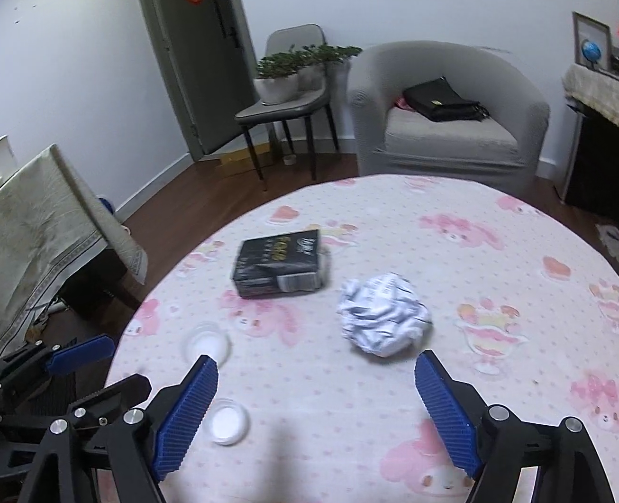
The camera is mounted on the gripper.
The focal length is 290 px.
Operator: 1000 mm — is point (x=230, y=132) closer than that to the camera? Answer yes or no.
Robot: No
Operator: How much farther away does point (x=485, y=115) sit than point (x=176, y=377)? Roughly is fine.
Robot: About 718 mm
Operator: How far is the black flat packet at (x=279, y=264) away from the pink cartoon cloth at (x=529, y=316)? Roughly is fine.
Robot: About 197 mm
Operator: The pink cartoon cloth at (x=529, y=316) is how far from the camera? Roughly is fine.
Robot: About 165 mm
